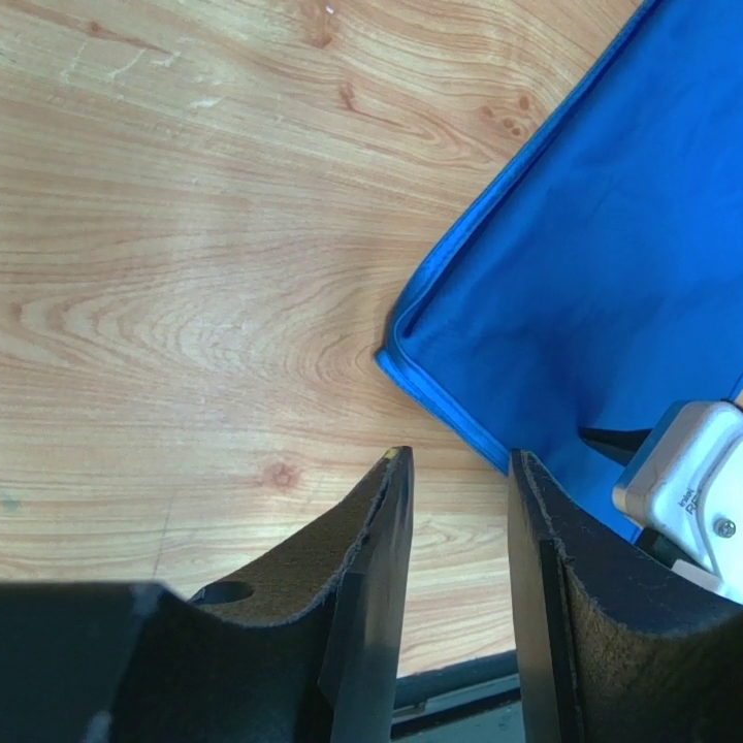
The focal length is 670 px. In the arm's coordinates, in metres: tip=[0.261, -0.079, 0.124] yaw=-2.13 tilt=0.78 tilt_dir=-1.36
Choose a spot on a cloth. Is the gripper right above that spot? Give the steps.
Cloth: pixel (616, 282)
Going straight down, the gripper lands at: (269, 333)
Error right in the image ≈ 0.181 m
Error up in the image ≈ -0.004 m
Image right, in the arm's axes = (cos(yaw), sin(yaw)) = (cos(-2.13), sin(-2.13)) = (-0.531, -0.848)
Image up, in the arm's axes = (-sin(yaw), cos(yaw)) = (0.848, -0.531)
Move = error right * image right + error up * image up = 0.181 * (-0.531, -0.848) + (-0.004) * (0.848, -0.531) = (-0.100, -0.151) m
Target = tip + move = (0.261, -0.079) + (-0.100, -0.151) = (0.161, -0.230) m
Length of the move = sqrt((-0.100)^2 + (-0.151)^2) = 0.181 m
Lined up (within 0.02 m)? 0.181 >= 0.02, so no
